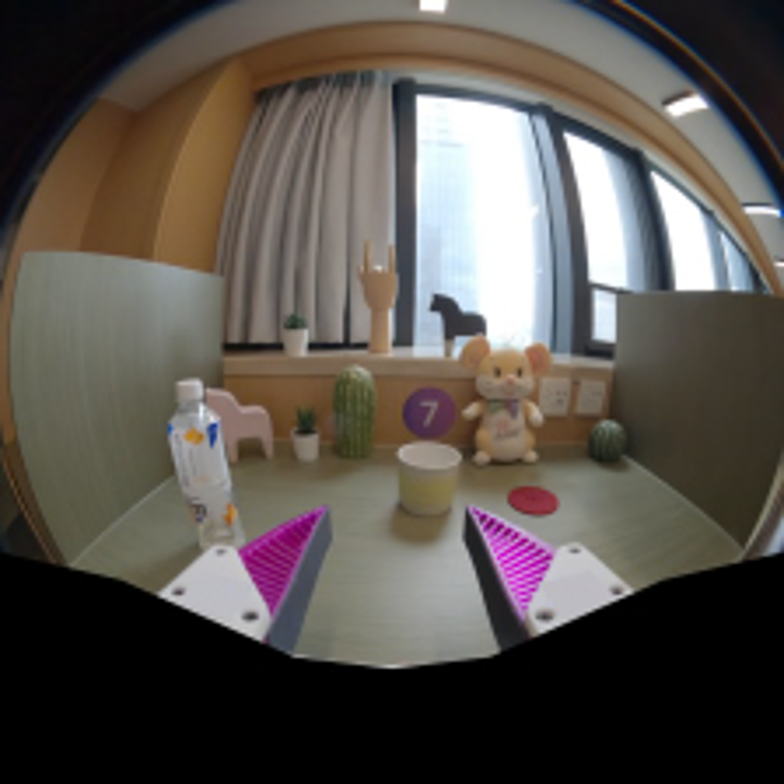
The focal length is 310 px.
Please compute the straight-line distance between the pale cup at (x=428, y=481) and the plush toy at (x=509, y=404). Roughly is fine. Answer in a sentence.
The pale cup at (x=428, y=481) and the plush toy at (x=509, y=404) sit about 27 cm from each other.
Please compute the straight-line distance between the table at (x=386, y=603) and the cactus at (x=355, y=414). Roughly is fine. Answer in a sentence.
The table at (x=386, y=603) and the cactus at (x=355, y=414) sit about 38 cm from each other.
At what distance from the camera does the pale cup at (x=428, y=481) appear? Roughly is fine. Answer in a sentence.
The range from the camera to the pale cup at (x=428, y=481) is 40 cm.
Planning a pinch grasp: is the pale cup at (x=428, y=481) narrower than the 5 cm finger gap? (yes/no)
No
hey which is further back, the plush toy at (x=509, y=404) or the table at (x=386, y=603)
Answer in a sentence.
Depth comparison of the plush toy at (x=509, y=404) and the table at (x=386, y=603): the farther is the plush toy.
